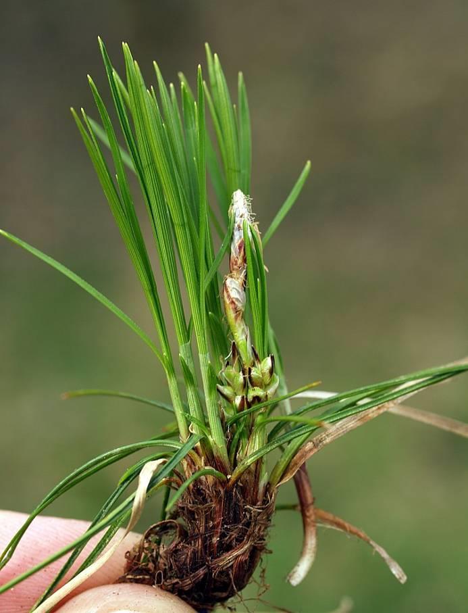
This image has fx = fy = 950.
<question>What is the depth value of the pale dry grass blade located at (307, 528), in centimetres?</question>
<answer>14.8 cm</answer>
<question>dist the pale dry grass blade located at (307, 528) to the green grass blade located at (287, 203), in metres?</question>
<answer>0.050 m</answer>
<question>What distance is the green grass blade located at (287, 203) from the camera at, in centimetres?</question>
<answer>14.4 cm</answer>
